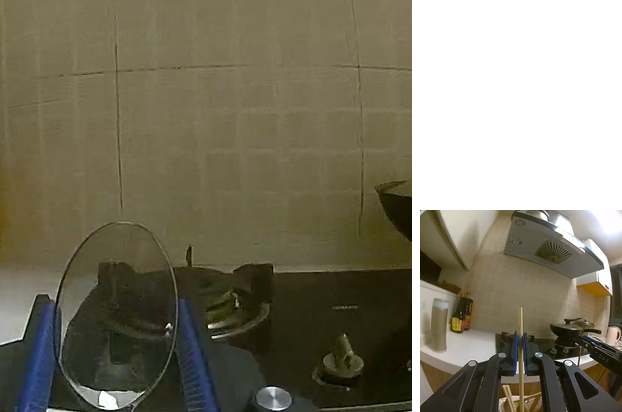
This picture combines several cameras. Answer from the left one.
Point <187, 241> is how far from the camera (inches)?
32.9 inches.

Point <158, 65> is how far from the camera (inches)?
31.4 inches.

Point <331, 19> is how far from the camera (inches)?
30.6 inches.

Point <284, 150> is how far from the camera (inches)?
31.9 inches.

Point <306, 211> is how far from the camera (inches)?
32.4 inches.

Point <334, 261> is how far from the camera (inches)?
32.7 inches.

